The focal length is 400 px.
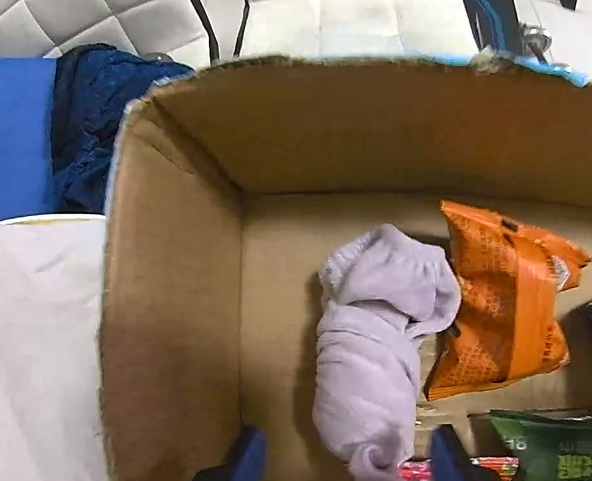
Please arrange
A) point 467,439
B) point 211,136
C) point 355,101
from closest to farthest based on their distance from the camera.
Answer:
point 355,101 → point 211,136 → point 467,439

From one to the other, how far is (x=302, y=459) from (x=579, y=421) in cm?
14.2

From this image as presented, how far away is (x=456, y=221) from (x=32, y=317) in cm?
26.1

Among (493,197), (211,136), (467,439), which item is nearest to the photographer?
(211,136)

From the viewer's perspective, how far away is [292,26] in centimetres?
63.1

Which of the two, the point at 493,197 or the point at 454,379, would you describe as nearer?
the point at 454,379

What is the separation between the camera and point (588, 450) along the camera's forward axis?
12.4 centimetres

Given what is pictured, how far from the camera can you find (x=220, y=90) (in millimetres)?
118

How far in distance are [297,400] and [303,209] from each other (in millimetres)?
97

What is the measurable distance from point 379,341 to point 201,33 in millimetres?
696

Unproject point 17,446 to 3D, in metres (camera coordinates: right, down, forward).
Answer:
(-0.212, 0.132, 0.207)

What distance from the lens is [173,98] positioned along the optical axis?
0.389 feet

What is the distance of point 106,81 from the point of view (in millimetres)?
566

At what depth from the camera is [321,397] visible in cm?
14.5

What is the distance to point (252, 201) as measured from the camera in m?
0.205

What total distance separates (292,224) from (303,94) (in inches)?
3.50

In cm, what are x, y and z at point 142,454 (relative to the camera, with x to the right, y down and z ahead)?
(-5.1, 6.4, 10.4)

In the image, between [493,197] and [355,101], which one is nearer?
[355,101]

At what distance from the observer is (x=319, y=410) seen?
5.70 inches

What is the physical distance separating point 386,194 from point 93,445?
22.7 centimetres

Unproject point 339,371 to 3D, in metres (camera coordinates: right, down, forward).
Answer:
(0.016, 0.050, 0.144)

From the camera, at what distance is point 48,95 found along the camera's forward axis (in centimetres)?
54.7

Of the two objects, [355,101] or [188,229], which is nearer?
[355,101]
